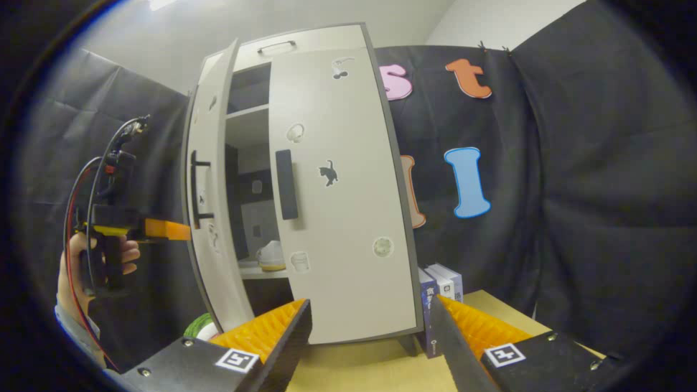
the point at (x=446, y=278) depth value (m)	0.472
the white shoe cabinet at pixel (x=298, y=46) depth (from camera) (m)	0.541
the point at (x=426, y=149) depth value (m)	0.846
which nearer the point at (x=498, y=333) vs the point at (x=372, y=108)	point at (x=498, y=333)
the point at (x=471, y=113) distance from viewpoint (m)	0.827
sensor-to-point at (x=237, y=357) distance (m)	0.062
camera depth of the point at (x=361, y=142) (m)	0.449
real distance the point at (x=237, y=357) to the white shoe cabinet at pixel (x=298, y=46) (m)	0.763
